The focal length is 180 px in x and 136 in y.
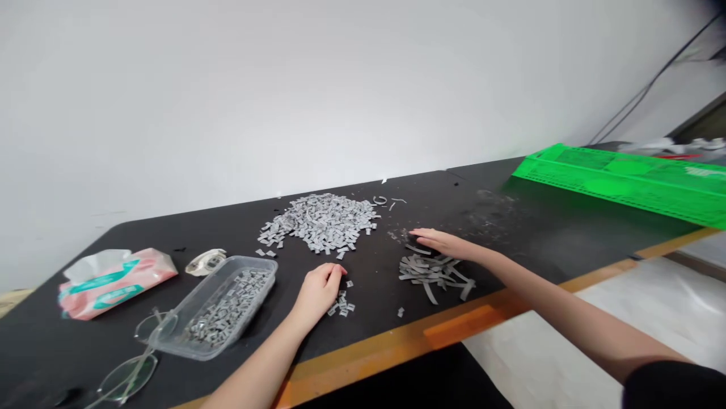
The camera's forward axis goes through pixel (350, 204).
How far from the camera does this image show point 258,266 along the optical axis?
0.376 m

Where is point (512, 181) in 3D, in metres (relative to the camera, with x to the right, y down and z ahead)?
(0.652, -0.122, 0.719)

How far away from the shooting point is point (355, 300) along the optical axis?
1.065ft

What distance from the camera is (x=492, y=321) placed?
0.288 metres

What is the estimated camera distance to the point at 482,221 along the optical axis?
0.493m

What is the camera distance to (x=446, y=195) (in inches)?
23.56

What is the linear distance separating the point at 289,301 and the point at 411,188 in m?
0.571

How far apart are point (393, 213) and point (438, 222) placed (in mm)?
125

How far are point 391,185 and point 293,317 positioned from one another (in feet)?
1.887

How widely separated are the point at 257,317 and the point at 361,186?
0.547 meters

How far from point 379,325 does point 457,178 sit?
70.5 centimetres

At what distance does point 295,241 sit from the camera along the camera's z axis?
0.460 metres

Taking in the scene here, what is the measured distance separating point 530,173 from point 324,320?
0.952 meters

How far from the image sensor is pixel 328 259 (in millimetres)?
409

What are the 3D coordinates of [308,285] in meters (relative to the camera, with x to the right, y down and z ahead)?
(-0.073, 0.183, 0.303)

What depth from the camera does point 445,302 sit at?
31.4 cm

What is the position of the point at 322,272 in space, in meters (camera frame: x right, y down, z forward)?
(-0.050, 0.162, 0.316)

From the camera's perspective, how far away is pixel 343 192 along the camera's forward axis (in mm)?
651
